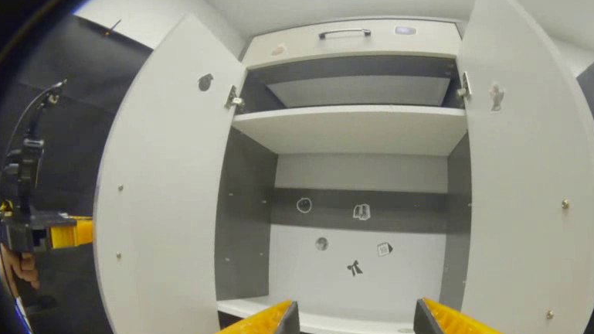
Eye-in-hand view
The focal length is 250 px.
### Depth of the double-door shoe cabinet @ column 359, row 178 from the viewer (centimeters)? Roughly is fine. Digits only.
68

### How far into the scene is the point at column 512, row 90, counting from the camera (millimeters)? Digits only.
180

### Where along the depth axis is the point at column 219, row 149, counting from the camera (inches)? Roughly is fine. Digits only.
20

